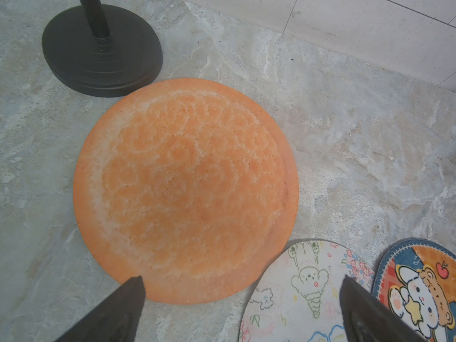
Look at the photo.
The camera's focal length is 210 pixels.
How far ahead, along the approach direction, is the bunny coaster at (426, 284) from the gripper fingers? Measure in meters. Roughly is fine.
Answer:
Something like 0.08 meters.
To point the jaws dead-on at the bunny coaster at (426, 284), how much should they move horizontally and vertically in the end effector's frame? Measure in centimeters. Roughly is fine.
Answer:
Move 19 centimeters right and 12 centimeters down.
